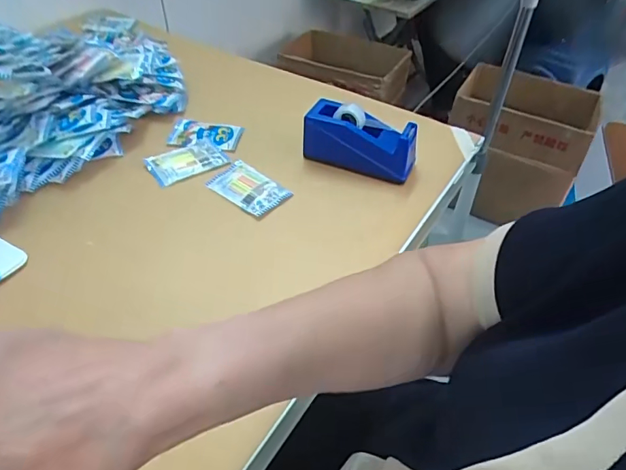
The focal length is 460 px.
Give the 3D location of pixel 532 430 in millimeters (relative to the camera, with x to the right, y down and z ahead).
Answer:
(104, 92, 216)

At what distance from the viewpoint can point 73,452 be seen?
176mm

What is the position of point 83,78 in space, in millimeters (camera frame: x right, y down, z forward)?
(-353, -240, 703)

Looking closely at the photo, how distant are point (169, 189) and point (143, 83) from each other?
9.18 inches

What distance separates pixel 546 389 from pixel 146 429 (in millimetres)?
182

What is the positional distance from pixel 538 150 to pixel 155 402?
4.340 ft

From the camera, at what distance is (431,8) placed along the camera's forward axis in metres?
1.655

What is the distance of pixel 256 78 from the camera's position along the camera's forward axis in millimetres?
905

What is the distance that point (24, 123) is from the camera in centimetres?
59.5

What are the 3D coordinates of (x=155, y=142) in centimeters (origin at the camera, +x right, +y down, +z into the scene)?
(-22.8, -13.3, 66.2)

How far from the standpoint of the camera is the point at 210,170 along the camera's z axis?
627 mm

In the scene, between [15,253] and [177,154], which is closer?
[15,253]

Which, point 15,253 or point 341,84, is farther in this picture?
point 341,84

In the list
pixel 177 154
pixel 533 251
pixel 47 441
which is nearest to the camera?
pixel 47 441

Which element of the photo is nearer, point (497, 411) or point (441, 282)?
point (497, 411)

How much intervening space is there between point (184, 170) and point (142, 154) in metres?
0.075

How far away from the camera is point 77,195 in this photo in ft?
1.956

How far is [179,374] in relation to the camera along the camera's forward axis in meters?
0.206

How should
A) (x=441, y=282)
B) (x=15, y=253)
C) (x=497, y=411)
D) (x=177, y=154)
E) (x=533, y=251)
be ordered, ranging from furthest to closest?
(x=177, y=154) → (x=15, y=253) → (x=441, y=282) → (x=533, y=251) → (x=497, y=411)

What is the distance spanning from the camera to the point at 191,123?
703 mm

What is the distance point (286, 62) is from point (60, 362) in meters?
1.441

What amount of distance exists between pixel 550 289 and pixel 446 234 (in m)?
1.200

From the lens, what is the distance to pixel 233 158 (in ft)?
2.148
